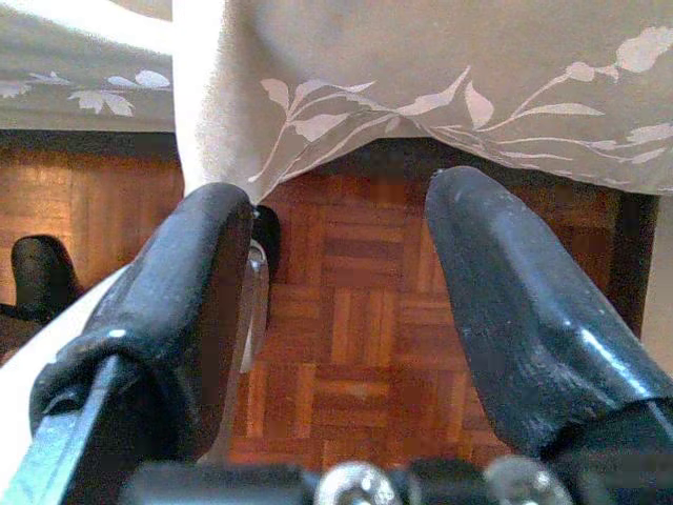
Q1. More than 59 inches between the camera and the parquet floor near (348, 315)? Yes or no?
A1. no

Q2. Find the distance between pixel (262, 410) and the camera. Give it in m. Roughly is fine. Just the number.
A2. 0.69

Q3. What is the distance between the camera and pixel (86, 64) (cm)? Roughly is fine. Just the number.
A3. 23

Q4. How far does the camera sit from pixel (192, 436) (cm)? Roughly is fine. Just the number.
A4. 6

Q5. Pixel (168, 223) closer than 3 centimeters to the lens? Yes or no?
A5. no

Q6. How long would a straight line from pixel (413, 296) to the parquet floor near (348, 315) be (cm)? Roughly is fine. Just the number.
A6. 11

